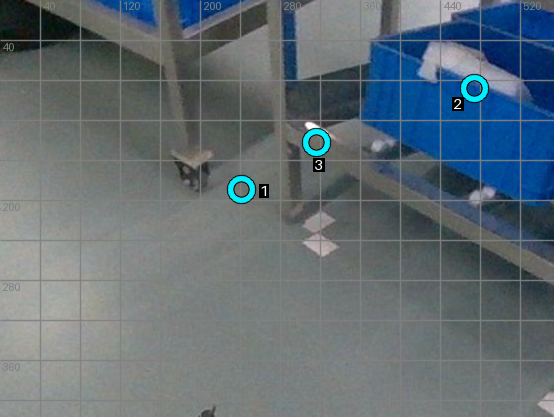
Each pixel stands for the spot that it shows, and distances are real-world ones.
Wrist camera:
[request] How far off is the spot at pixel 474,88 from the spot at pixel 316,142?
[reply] 0.34 meters
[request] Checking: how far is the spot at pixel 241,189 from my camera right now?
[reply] 1.76 meters
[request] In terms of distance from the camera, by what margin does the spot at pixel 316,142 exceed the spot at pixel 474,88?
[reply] 0.20 meters
